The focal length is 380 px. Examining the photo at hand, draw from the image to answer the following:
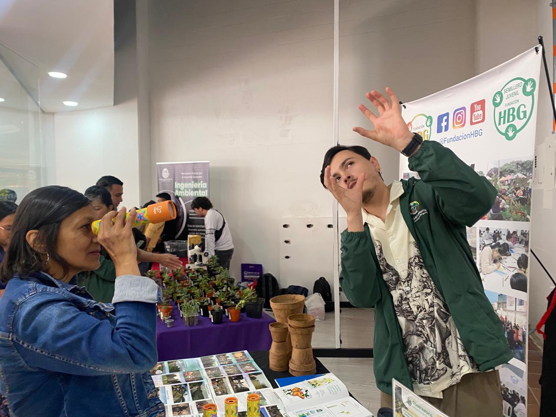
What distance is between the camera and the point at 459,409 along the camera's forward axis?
1241mm

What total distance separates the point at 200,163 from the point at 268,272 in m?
1.95

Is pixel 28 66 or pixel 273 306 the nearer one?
pixel 273 306

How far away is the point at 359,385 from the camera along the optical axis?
301cm

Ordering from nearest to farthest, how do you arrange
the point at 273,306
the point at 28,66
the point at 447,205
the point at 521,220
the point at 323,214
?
the point at 447,205
the point at 273,306
the point at 521,220
the point at 28,66
the point at 323,214

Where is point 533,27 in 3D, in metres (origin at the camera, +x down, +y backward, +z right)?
(-1.95, -4.12, 2.76)

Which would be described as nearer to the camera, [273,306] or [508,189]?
[273,306]

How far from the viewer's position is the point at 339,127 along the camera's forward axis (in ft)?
17.7

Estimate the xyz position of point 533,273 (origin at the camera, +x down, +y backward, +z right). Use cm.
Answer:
(65, -381, 256)

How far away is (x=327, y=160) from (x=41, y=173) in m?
6.72

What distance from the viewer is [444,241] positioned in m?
1.26

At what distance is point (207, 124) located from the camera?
20.3 ft

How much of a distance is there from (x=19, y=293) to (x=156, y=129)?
616 cm

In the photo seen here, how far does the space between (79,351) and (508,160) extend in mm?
2388

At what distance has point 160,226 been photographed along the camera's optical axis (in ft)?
18.6

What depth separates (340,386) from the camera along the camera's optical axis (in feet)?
4.48

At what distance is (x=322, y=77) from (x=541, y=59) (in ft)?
11.8

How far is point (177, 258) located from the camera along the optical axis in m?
2.10

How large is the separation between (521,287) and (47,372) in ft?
7.57

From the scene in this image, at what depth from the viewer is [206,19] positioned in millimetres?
6121

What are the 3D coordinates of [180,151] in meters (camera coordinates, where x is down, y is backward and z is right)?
(-0.95, -6.39, -1.64)

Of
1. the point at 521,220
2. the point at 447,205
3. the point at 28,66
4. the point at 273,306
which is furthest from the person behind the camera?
the point at 28,66
